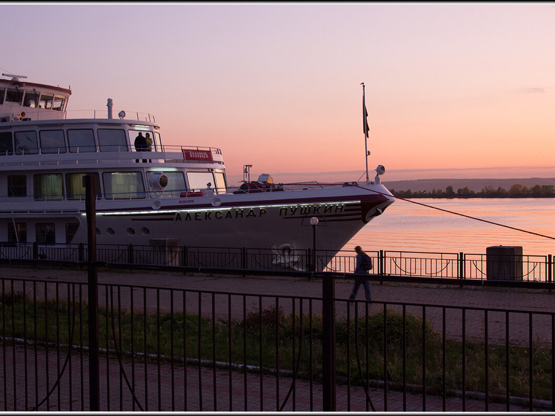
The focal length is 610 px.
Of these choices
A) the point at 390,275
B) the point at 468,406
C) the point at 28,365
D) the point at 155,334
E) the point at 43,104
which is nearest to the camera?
the point at 390,275

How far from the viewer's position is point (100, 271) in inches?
811

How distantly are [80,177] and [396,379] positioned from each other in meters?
20.2

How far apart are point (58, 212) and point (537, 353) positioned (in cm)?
2053

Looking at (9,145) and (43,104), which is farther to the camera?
(43,104)

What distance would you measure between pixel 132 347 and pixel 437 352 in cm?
529

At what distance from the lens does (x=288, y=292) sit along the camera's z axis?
17.0 m

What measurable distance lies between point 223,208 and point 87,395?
50.1ft

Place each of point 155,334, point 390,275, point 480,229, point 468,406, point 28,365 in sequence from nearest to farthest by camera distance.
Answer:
point 390,275 < point 468,406 < point 28,365 < point 155,334 < point 480,229

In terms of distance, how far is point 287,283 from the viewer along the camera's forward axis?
19087mm

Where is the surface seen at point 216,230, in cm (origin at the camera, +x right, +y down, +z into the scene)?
(-228, 84, 2295)

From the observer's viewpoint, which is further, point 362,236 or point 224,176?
point 362,236

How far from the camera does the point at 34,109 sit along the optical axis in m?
30.2

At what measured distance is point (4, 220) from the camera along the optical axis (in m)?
26.7

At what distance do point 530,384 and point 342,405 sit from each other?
9.81ft

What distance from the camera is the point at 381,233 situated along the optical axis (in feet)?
204

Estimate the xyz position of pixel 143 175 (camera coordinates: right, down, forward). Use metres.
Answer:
(-5.37, -1.31, 24.45)

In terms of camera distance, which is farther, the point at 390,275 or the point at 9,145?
the point at 9,145

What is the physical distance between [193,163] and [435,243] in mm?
28333

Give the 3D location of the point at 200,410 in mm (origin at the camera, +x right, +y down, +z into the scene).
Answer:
(-650, 1715, 5176)

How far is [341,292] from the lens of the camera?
657 inches

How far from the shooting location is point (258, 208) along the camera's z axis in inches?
868

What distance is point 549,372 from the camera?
8.00 m
